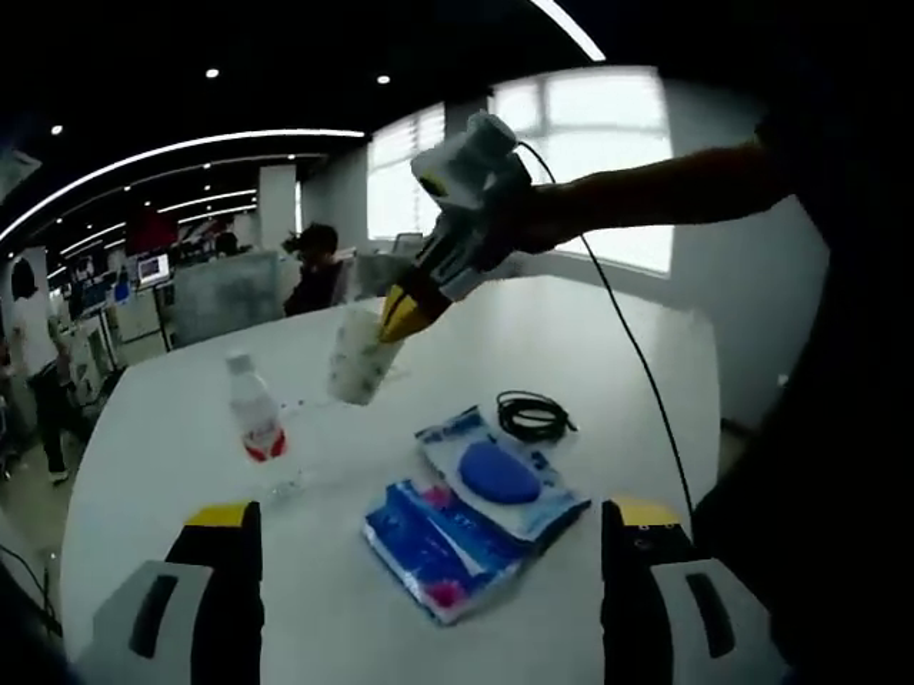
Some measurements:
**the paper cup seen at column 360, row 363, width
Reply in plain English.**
Best guess: 5.5 cm.

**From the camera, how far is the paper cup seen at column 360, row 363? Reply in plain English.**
It's 26.8 cm away.

